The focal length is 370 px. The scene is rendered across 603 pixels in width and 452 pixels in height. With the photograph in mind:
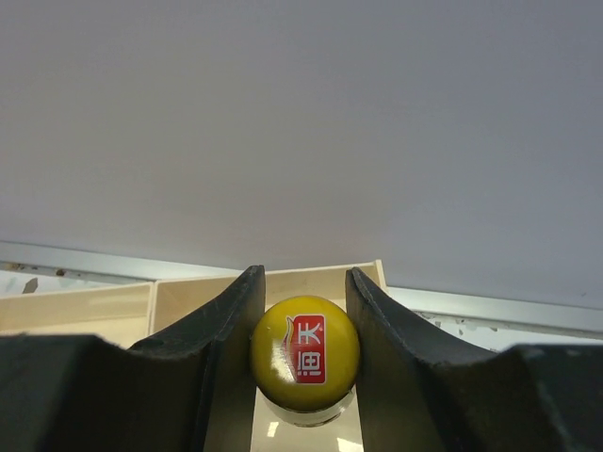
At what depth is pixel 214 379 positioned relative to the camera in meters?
0.072

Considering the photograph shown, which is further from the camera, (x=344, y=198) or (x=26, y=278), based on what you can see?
(x=26, y=278)

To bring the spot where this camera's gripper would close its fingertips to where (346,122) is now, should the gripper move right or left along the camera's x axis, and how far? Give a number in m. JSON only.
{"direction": "right", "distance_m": 0.020}

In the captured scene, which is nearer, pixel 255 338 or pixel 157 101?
pixel 255 338

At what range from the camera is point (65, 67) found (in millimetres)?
178

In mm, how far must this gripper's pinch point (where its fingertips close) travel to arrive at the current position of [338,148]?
86

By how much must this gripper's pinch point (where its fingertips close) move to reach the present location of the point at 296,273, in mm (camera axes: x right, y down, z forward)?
(-8, 13, 127)

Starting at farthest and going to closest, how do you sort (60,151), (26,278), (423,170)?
(26,278), (60,151), (423,170)

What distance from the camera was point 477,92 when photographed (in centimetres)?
16.5

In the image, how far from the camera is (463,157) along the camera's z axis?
0.199 meters

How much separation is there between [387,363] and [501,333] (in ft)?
0.978

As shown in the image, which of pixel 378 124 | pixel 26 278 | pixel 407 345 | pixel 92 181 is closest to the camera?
pixel 407 345

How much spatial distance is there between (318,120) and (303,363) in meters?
0.128

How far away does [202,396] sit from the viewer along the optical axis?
0.065m

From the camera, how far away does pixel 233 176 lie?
0.238 m

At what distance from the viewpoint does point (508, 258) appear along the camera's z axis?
11.34 inches

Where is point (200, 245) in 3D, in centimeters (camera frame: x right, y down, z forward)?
(-9.7, 1.2, 33.2)

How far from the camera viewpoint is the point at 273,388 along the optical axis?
0.100 metres

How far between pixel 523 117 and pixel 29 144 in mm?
286

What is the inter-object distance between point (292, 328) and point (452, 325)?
26.5cm

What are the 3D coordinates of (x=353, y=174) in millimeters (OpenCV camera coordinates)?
(27, -34, 222)

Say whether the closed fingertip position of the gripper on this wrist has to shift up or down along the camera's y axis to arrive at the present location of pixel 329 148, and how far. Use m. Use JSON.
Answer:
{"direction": "up", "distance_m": 0.064}

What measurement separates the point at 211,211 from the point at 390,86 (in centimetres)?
16.5

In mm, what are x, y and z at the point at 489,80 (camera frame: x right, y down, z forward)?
(78, -66, 159)

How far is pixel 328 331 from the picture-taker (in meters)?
0.104

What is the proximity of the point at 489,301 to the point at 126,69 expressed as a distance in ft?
1.096

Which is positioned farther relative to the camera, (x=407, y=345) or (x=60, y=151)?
(x=60, y=151)
